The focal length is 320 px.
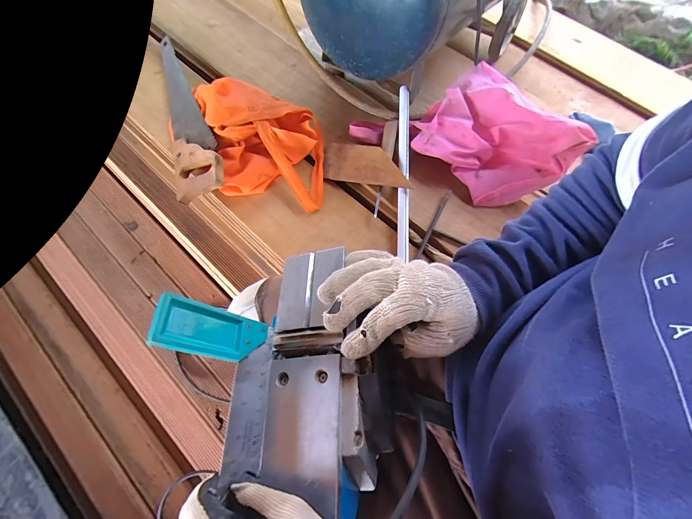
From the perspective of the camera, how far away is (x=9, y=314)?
0.863m

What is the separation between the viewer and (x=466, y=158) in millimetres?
595

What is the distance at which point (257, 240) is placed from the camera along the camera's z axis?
614 millimetres

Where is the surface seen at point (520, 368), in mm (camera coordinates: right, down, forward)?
(141, 88, 252)

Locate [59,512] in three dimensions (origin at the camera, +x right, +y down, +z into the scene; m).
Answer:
(-0.550, 0.487, 0.627)

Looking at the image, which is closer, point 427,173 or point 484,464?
point 484,464

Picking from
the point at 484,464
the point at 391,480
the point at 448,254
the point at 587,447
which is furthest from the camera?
the point at 448,254

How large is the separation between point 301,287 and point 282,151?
38.5 centimetres

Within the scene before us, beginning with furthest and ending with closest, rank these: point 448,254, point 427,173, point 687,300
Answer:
1. point 427,173
2. point 448,254
3. point 687,300

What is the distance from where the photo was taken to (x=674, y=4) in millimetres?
1716

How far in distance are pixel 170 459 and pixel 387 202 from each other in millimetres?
728

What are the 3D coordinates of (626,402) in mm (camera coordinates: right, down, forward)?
(161, 82, 177)

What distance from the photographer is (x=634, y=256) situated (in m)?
0.207

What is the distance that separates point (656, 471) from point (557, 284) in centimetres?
15.2

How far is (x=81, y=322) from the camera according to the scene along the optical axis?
2.759 feet

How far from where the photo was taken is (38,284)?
35.32 inches

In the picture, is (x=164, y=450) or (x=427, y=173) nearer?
(x=427, y=173)

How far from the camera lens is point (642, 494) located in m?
0.159

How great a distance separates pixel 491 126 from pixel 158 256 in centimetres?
89.2

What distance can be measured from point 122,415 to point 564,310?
35.68 inches

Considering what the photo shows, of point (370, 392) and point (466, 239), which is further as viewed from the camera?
point (466, 239)

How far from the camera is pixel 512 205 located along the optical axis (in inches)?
23.99

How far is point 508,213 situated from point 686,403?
50.3 centimetres
